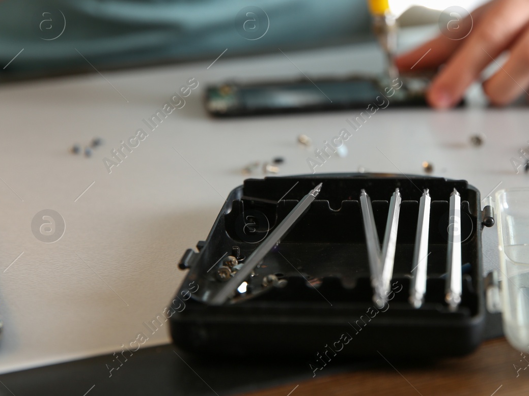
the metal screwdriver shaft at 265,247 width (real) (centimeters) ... 0.4
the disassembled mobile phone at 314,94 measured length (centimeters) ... 12.6
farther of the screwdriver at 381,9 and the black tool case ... screwdriver
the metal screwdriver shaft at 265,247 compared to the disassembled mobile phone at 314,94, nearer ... metal screwdriver shaft
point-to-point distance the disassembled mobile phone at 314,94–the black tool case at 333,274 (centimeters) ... 19.8
